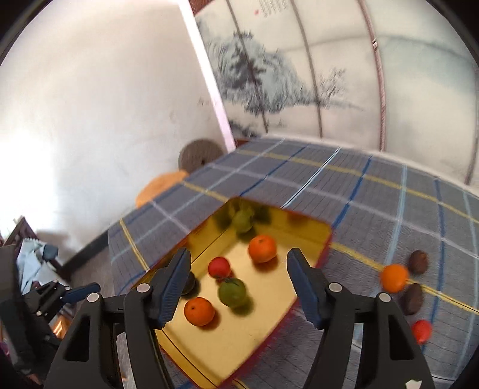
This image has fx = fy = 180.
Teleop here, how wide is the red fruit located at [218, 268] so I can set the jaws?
Roughly 3.1 centimeters.
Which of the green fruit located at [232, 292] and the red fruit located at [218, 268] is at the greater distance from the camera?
That's the red fruit.
